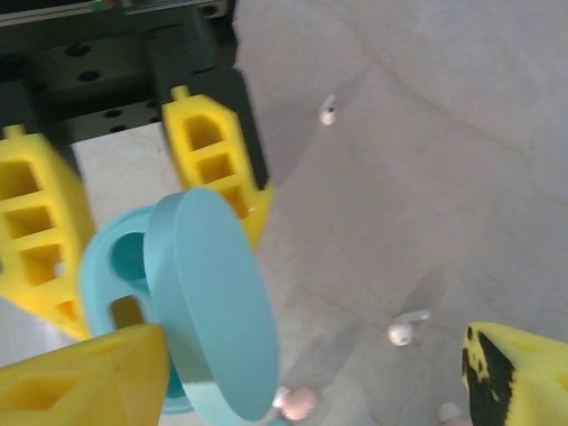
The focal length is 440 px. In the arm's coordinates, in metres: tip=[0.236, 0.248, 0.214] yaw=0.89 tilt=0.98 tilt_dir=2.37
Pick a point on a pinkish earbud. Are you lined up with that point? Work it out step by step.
Pinkish earbud: pixel (295, 400)
Going straight down, the gripper lands at: (273, 400)
Error right in the picture ~ 0.013 m
Error up in the picture ~ 0.000 m
Picture right, in the arm's axes = (cos(yaw), sin(yaw)) = (cos(0.89), sin(0.89)) = (0.629, 0.777)
Picture up, in the arm's axes = (-sin(yaw), cos(yaw)) = (-0.777, 0.629)
Move = error right * picture right + error up * picture up = 0.013 * (0.629, 0.777) + 0.000 * (-0.777, 0.629) = (0.008, 0.010) m
Goal = tip + move = (0.236, 0.248) + (0.008, 0.010) = (0.244, 0.258) m
Distance to move = sqrt(0.008**2 + 0.010**2) = 0.013 m
Lined up (within 0.02 m)? 0.013 < 0.02, so yes
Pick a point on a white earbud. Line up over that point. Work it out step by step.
White earbud: pixel (407, 327)
Going straight down, the gripper lands at: (273, 400)
Error right in the picture ~ 0.085 m
Error up in the picture ~ 0.042 m
Picture right, in the arm's axes = (cos(yaw), sin(yaw)) = (cos(0.89), sin(0.89)) = (0.629, 0.777)
Picture up, in the arm's axes = (-sin(yaw), cos(yaw)) = (-0.777, 0.629)
Move = error right * picture right + error up * picture up = 0.085 * (0.629, 0.777) + 0.042 * (-0.777, 0.629) = (0.021, 0.092) m
Goal = tip + move = (0.236, 0.248) + (0.021, 0.092) = (0.257, 0.340) m
Distance to move = sqrt(0.021**2 + 0.092**2) = 0.094 m
Already lined up (within 0.02 m)? 0.094 >= 0.02, so no
